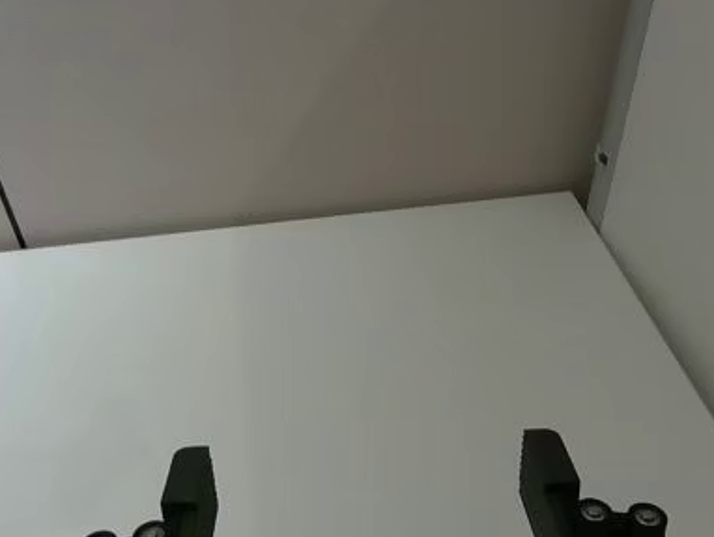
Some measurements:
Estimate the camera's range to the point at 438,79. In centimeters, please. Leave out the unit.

49.7

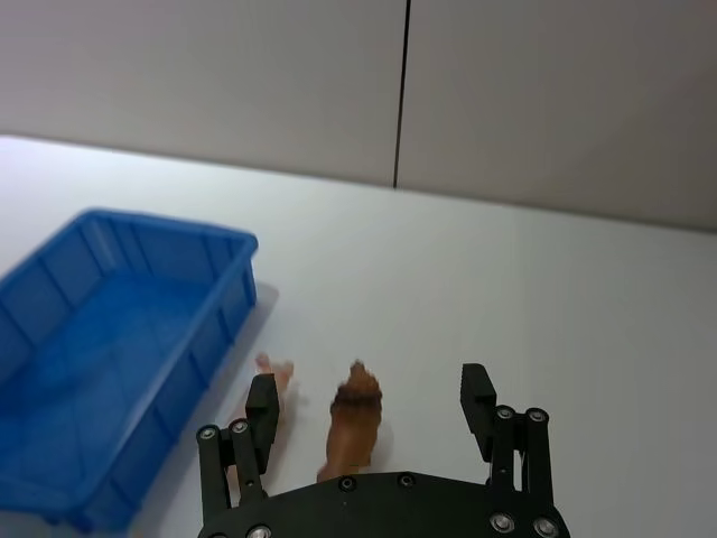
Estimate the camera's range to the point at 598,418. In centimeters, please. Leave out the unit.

34.0

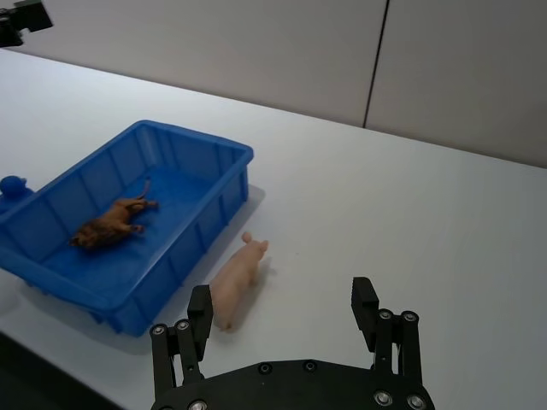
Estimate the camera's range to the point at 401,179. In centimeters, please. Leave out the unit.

46.8

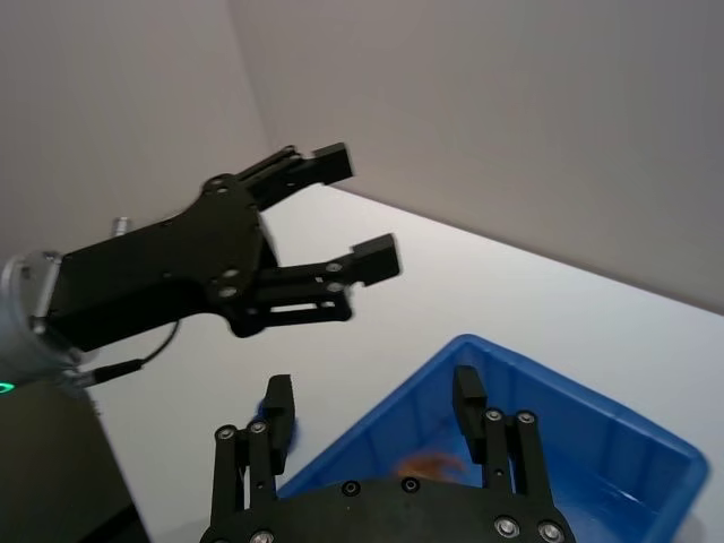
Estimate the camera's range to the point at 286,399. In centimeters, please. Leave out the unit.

15.8

